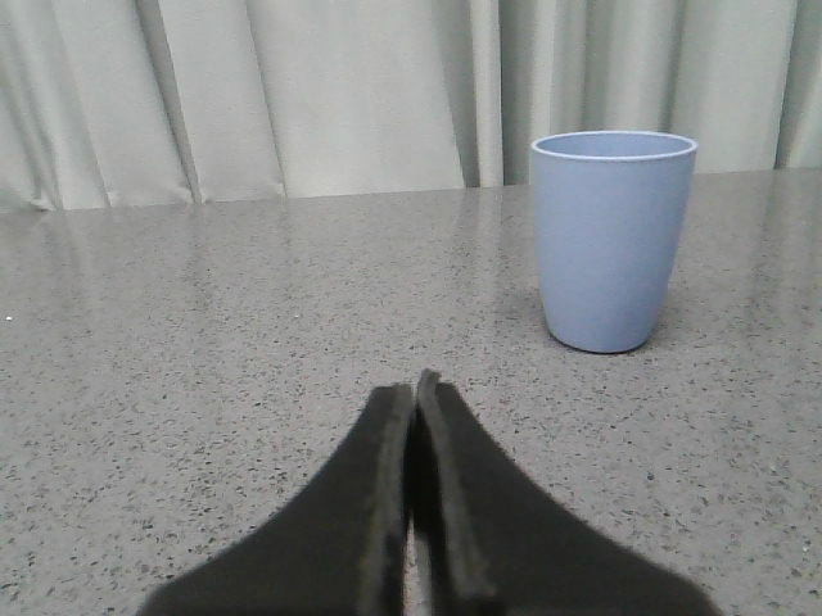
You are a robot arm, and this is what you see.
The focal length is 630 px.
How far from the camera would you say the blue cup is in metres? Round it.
0.30 metres
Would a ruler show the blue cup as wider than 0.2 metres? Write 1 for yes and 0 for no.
0
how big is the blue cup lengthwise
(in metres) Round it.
0.12 metres
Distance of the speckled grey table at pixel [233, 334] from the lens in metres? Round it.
0.37 metres
